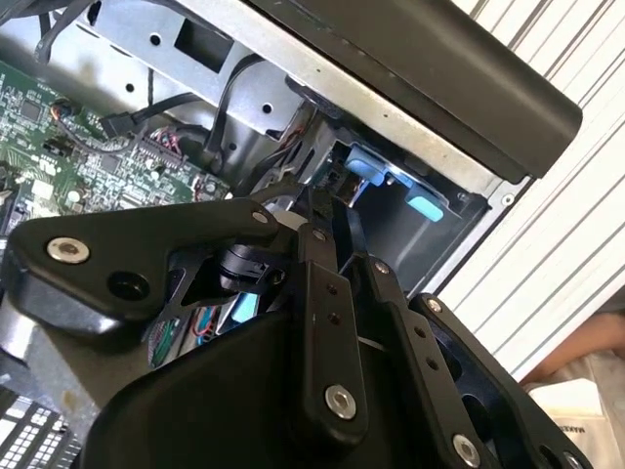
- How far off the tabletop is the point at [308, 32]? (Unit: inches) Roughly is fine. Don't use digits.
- seven inches
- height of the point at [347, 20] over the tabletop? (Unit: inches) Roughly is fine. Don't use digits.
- seven inches
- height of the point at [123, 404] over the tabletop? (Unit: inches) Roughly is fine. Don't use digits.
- ten inches
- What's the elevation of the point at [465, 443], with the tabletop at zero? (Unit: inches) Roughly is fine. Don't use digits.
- ten inches
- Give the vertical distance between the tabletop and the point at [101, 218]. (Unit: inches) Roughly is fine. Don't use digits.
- nine inches
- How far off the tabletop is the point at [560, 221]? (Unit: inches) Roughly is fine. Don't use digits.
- zero inches
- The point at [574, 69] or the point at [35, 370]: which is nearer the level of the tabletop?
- the point at [574, 69]
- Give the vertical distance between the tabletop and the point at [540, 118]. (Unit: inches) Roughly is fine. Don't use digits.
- seven inches
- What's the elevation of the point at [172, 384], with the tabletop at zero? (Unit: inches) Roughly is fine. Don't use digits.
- ten inches
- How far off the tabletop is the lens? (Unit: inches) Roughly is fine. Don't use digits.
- twelve inches
